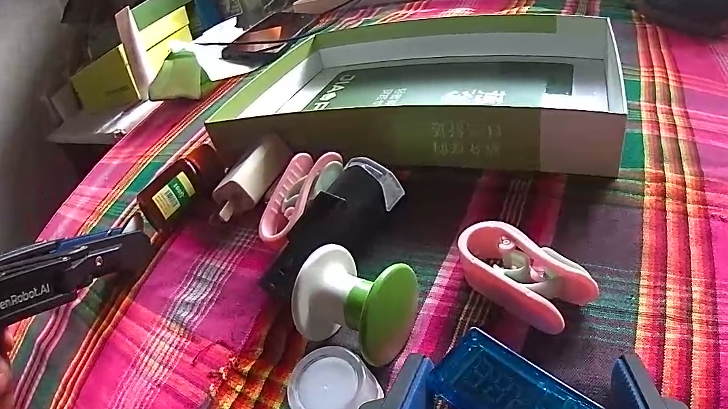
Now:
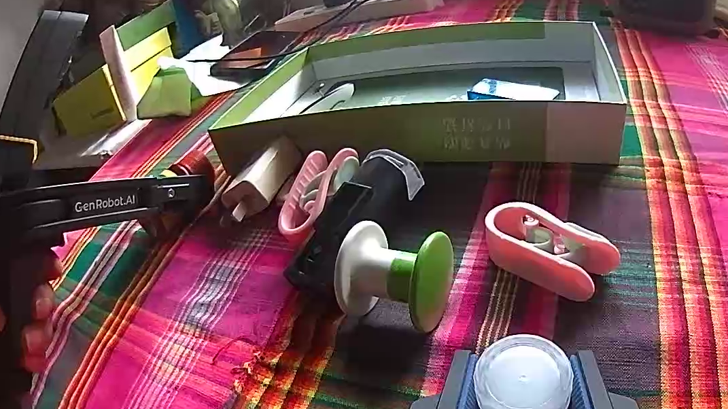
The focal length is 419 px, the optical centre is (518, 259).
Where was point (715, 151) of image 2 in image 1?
[725, 167]
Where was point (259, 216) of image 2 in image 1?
[247, 215]
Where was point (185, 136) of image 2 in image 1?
[189, 124]
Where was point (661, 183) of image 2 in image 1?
[660, 202]
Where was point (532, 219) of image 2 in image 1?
[508, 242]
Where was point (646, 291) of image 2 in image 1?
[624, 327]
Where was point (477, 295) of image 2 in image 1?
[445, 318]
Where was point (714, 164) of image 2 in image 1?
[722, 182]
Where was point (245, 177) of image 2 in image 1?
[233, 176]
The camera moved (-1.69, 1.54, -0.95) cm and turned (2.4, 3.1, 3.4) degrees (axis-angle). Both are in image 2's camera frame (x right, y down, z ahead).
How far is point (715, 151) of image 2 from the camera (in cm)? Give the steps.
Match in image 1: (725, 167)
Lens distortion: too large to triangulate
Depth by eye ≈ 21.6 cm
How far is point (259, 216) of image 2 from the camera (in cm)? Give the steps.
Match in image 1: (247, 215)
Lens distortion: too large to triangulate
Depth by eye ≈ 19.1 cm
